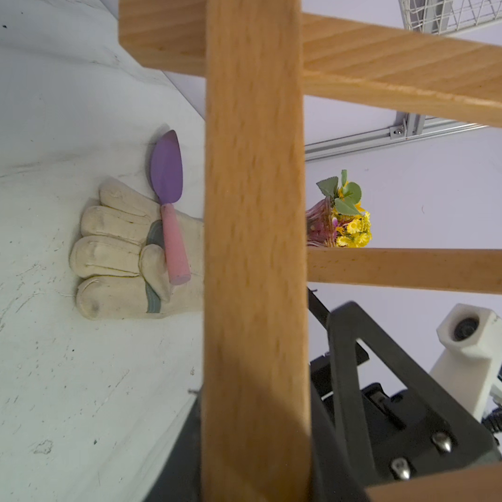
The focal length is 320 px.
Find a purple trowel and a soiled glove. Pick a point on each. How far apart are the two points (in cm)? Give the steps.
Purple trowel: pixel (166, 165), depth ≈ 45.4 cm
Soiled glove: pixel (125, 288), depth ≈ 33.5 cm
Gap in the image plane ≈ 14.0 cm
Depth gap = 45.4 - 33.5 = 11.9 cm
Total distance = √(gap in the image plane² + depth gap²) = √(14.0² + 11.9²) = 18.4 cm
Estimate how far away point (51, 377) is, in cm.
26.4
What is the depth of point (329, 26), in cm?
9.0
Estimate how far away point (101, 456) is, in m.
0.297
